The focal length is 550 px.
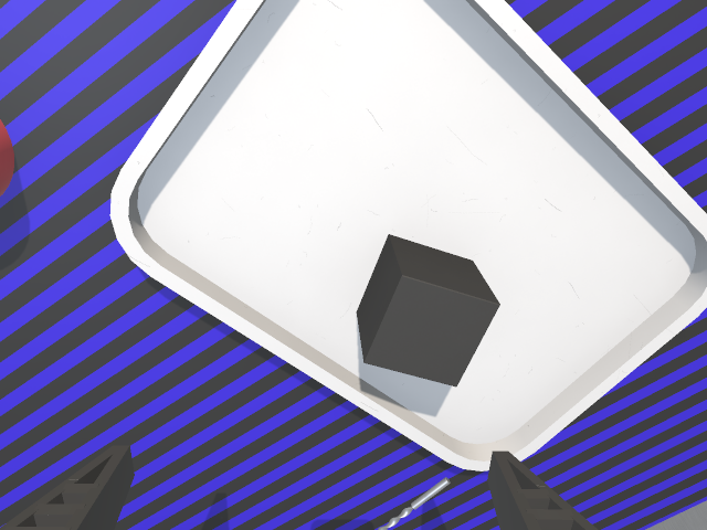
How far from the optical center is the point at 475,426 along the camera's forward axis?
11.64 inches

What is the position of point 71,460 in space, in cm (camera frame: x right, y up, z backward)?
(-14.9, -10.3, -29.1)

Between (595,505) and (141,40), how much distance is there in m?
0.345

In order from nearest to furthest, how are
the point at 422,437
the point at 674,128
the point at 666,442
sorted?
the point at 674,128 < the point at 422,437 < the point at 666,442

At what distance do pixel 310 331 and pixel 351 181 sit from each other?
0.250ft

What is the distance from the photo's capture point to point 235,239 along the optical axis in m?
0.241

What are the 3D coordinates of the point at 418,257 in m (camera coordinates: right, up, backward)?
(0.027, 0.003, -0.230)

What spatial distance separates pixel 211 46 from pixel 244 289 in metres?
0.105

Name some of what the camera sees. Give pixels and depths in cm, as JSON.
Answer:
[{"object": "tray", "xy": [426, 168], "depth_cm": 23.3}, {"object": "block", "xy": [424, 311], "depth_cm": 21.4}]

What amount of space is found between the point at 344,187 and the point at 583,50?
110 mm

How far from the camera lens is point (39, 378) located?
268 millimetres

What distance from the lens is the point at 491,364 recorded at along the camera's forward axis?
27.9 centimetres

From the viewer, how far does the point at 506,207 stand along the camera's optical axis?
243 millimetres

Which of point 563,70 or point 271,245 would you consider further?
point 271,245

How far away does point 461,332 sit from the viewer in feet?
0.720

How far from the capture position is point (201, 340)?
0.265 meters

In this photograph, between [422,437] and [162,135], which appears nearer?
[162,135]

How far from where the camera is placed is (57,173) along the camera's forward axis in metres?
0.226
